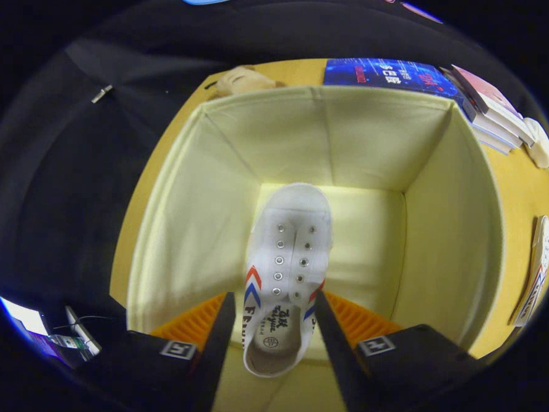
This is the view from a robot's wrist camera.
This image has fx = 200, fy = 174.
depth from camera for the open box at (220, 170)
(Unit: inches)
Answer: 7.0 in
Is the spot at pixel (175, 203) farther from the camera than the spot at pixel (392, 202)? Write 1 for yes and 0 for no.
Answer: 0
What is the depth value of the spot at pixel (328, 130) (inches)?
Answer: 5.8 in
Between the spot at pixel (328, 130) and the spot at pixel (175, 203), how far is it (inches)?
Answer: 5.2 in
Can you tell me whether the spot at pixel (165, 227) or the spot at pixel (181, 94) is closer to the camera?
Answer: the spot at pixel (165, 227)
